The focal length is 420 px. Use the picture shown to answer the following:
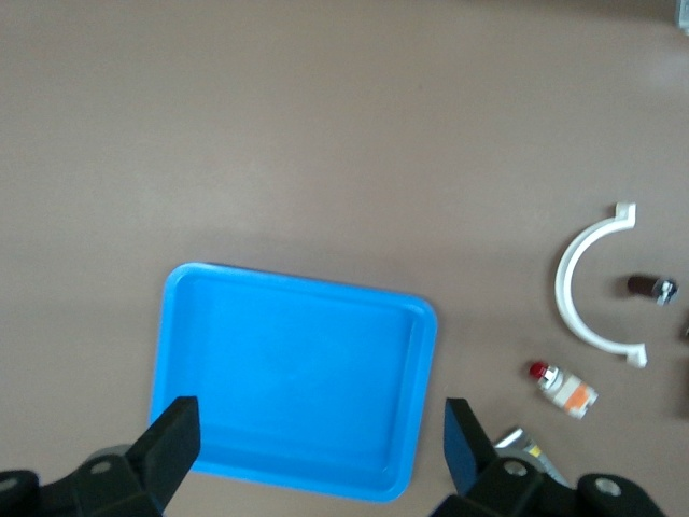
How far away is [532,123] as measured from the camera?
510 millimetres

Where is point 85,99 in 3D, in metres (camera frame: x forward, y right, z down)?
(0.516, -0.328, -0.204)

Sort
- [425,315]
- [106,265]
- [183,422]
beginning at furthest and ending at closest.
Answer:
[106,265] → [425,315] → [183,422]

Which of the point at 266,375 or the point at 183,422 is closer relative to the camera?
the point at 183,422

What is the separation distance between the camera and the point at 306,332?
1.738 feet

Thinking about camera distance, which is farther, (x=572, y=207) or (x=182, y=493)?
(x=182, y=493)

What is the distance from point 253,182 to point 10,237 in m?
0.323

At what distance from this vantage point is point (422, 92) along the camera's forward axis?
0.509m

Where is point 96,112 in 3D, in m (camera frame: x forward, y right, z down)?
(0.517, -0.315, -0.188)

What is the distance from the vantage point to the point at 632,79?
504 millimetres

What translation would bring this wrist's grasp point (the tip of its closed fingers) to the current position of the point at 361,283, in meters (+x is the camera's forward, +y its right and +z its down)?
(0.362, 0.027, -0.036)

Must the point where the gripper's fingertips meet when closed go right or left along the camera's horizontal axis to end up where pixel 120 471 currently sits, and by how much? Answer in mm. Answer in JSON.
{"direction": "left", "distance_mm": 46}

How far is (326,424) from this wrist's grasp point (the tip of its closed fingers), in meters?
0.402

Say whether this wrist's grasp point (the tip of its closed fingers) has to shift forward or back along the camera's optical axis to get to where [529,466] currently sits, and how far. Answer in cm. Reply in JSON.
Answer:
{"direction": "back", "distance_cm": 6.0}

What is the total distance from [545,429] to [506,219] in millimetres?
276

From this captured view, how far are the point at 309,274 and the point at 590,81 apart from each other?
418 millimetres

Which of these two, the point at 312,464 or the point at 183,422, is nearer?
the point at 183,422

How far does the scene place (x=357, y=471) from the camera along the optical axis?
537mm

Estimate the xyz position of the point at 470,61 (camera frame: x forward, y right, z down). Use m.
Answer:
(0.506, 0.150, -0.245)

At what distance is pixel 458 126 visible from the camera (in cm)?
51.1

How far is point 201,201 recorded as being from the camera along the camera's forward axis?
1.715 ft

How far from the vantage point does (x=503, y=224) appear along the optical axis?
518 mm

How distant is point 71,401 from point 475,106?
25.26 inches

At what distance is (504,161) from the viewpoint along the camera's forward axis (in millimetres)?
513

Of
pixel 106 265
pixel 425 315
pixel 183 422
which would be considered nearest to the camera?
pixel 183 422

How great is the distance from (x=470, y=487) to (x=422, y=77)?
0.501 metres

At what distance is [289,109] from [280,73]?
44 mm
